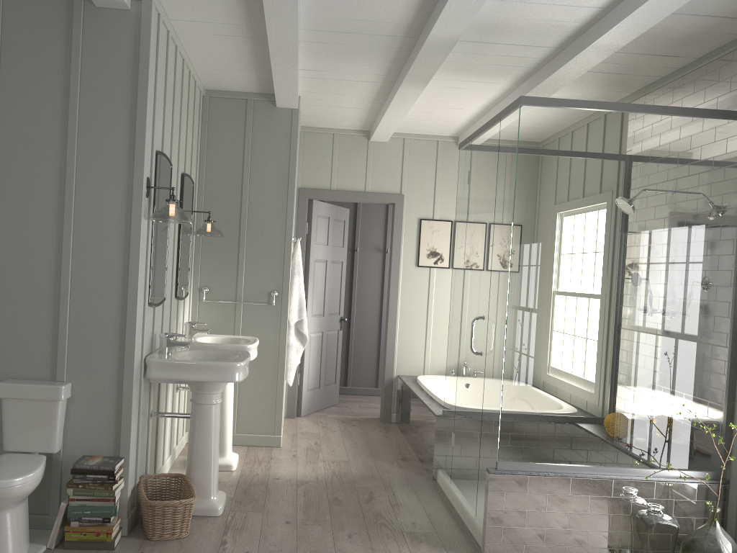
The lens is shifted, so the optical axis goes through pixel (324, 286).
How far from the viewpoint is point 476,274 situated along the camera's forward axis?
383cm

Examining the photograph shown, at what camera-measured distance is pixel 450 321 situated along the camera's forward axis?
4.40 meters

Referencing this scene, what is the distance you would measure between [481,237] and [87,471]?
2491mm

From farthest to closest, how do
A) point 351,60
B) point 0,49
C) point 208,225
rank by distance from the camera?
point 208,225 → point 351,60 → point 0,49

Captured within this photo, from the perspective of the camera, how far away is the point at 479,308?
3.73 meters

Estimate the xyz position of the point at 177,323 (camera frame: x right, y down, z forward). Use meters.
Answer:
(-1.01, 0.26, 4.39)

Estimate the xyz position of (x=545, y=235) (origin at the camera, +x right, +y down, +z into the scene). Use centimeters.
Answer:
(113, -26, 324)

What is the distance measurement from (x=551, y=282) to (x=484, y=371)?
64 centimetres

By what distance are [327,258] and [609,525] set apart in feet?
12.4

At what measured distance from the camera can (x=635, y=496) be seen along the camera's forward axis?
3252 millimetres

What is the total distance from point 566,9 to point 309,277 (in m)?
3.51

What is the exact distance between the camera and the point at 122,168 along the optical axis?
3.23 meters

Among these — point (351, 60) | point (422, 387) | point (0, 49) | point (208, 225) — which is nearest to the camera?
point (0, 49)

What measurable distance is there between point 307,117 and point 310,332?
2.02 meters

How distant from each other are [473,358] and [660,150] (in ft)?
4.93

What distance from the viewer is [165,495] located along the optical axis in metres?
3.61

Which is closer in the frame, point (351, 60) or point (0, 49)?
point (0, 49)

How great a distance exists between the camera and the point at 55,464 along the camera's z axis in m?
3.25

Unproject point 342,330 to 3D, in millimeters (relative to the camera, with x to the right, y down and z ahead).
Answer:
(221, 517, 7417)

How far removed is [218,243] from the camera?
16.5 ft

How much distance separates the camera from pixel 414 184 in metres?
6.10

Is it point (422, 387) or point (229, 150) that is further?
point (422, 387)

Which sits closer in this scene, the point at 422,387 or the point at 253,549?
the point at 253,549
